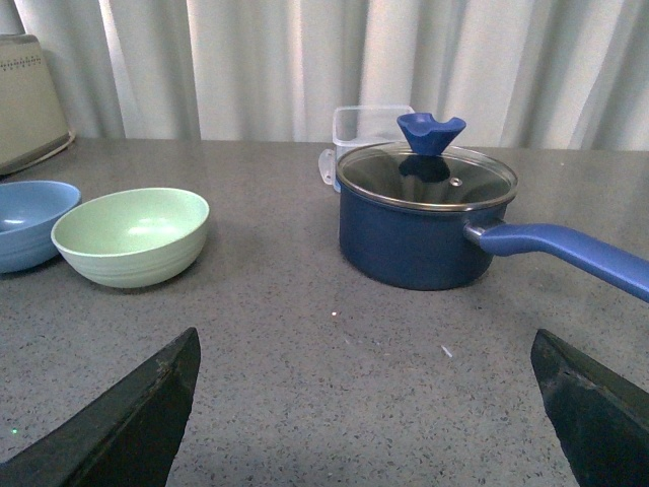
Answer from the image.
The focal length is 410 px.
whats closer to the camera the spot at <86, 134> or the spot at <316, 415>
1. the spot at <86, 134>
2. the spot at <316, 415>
2
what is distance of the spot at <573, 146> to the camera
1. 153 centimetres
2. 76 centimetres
2
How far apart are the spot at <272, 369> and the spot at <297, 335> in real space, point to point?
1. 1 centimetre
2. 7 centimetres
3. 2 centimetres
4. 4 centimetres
4
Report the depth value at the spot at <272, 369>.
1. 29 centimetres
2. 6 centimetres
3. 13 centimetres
1
